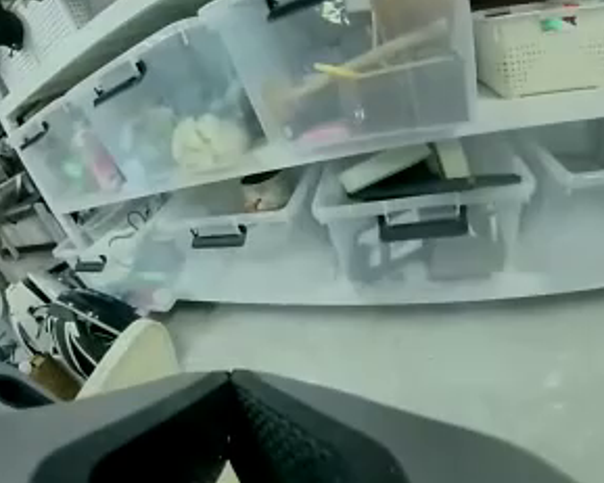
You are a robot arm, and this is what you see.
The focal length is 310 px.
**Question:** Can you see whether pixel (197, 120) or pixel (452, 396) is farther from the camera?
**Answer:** pixel (452, 396)

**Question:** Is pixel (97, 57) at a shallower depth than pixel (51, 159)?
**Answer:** yes

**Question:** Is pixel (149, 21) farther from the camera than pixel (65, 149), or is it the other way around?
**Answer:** pixel (65, 149)

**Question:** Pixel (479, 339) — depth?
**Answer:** 80.3 cm

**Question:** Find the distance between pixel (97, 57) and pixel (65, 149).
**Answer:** 27.9 cm

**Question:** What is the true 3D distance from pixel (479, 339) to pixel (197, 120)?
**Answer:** 87.5 cm

